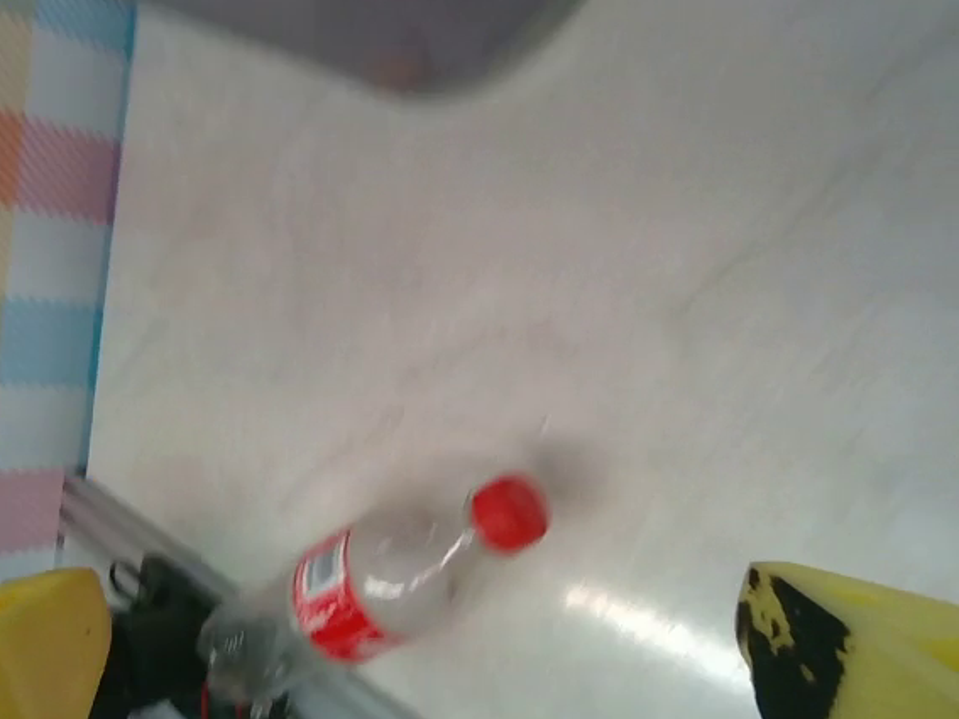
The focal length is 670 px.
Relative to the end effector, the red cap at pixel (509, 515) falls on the right.
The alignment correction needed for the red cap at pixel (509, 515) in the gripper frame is 4 centimeters right and 10 centimeters down.
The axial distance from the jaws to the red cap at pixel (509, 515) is 14 centimeters.
